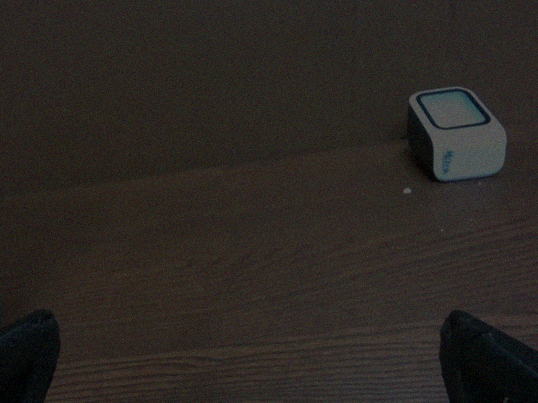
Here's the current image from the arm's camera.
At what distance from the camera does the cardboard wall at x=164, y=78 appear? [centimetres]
57.4
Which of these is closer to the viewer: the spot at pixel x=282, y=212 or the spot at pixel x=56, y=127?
spot at pixel x=282, y=212
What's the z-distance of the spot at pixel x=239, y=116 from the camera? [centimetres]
60.8
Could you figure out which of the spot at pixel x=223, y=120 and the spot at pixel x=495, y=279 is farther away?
spot at pixel x=223, y=120
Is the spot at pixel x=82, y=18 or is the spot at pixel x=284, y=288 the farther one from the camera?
spot at pixel x=82, y=18
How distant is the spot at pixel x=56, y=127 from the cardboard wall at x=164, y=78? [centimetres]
21.6
